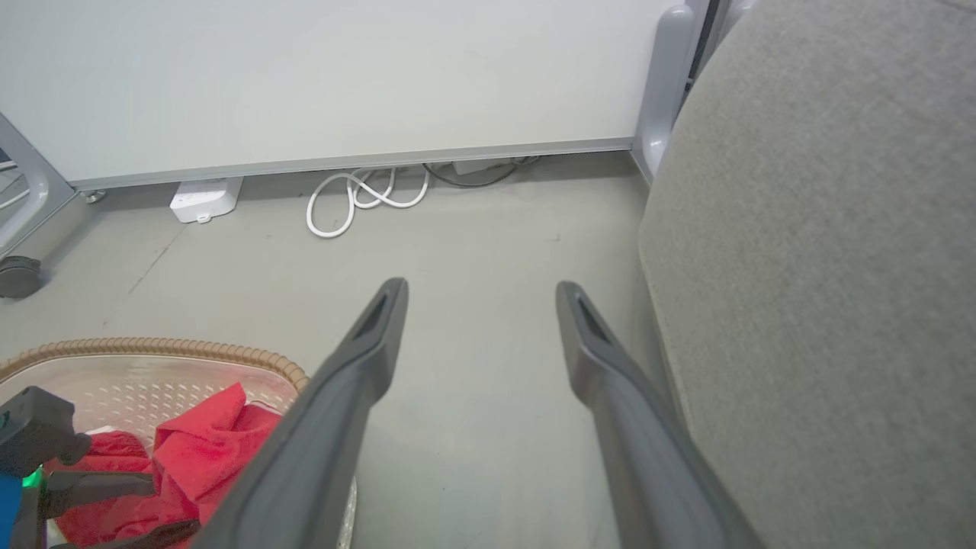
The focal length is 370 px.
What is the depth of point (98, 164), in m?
0.562
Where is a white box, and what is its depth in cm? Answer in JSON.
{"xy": [205, 200], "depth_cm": 59.9}
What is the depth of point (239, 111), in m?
0.502
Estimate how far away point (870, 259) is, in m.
0.112
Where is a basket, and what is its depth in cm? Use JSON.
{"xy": [191, 350], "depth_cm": 25.4}
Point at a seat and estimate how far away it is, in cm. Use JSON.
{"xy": [823, 266], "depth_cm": 12.9}
